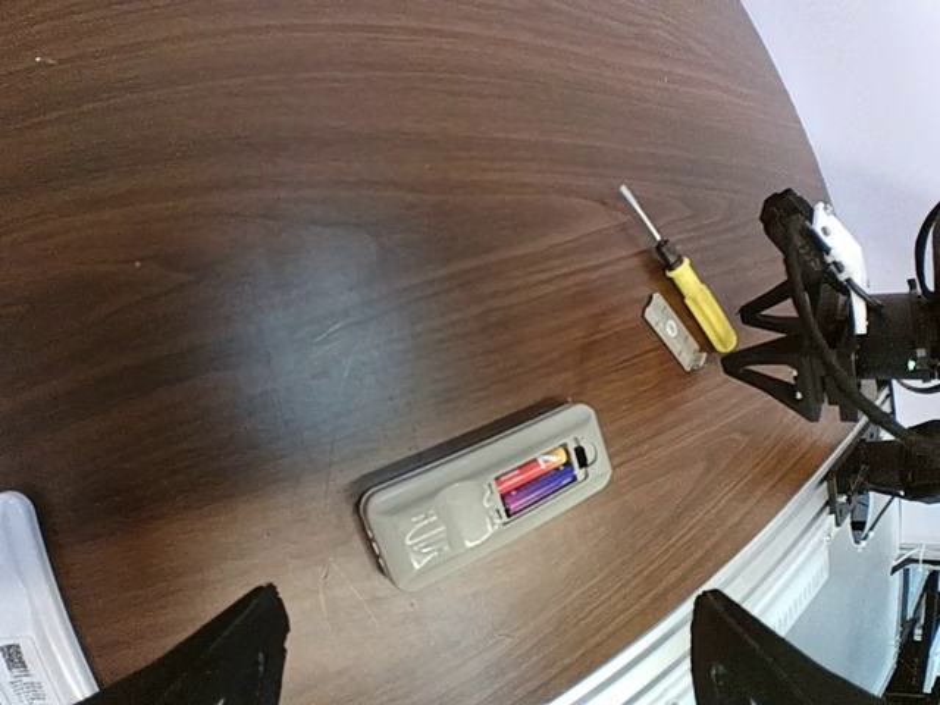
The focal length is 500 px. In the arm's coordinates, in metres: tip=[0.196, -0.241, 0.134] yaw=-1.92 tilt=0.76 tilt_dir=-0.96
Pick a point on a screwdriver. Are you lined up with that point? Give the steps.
Screwdriver: at (699, 300)
Going straight down, the gripper lands at: (346, 532)
Error right in the picture ~ 0.232 m
Error up in the picture ~ 0.142 m
Picture right, in the arm's axes = (cos(yaw), sin(yaw)) = (cos(-1.92), sin(-1.92)) = (-0.342, -0.940)
Picture up, in the arm's axes = (-sin(yaw), cos(yaw)) = (0.940, -0.342)
Move = error right * picture right + error up * picture up = 0.232 * (-0.342, -0.940) + 0.142 * (0.940, -0.342) = (0.054, -0.267) m
Target = tip + move = (0.196, -0.241) + (0.054, -0.267) = (0.250, -0.508) m
Length of the move = sqrt(0.054**2 + (-0.267)**2) = 0.272 m
Lined up (within 0.02 m)? 0.272 >= 0.02, so no
